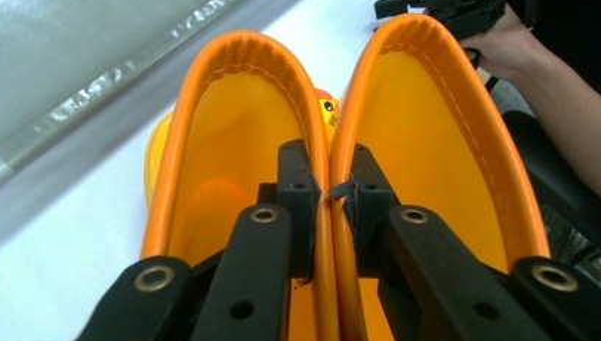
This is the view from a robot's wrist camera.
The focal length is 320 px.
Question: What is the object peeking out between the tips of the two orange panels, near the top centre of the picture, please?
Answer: It looks like a yellow toy duck, mostly hidden from view.

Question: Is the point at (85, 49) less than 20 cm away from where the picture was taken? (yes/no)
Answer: no

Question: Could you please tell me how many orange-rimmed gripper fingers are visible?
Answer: Two

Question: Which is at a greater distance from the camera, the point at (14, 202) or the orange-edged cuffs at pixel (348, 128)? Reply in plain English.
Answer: The point at (14, 202) sits farther back.

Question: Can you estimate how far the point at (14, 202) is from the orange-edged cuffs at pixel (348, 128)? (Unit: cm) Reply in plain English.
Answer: Looks like 30.1 cm.

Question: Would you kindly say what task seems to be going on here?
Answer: Reaching for or grasping a small yellow toy

